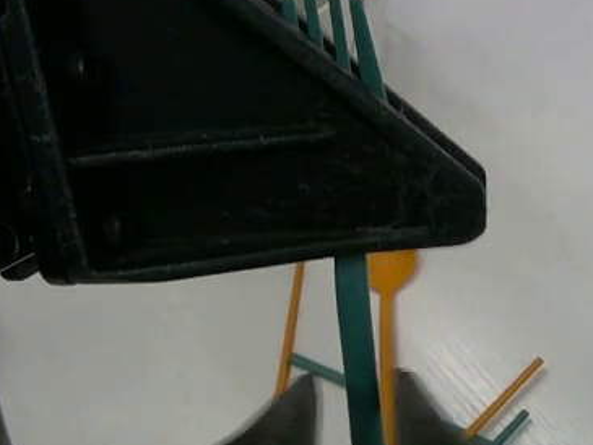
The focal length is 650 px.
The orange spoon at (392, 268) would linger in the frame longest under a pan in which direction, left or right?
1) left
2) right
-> 2) right
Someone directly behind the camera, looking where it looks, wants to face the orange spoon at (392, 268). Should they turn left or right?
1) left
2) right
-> 2) right
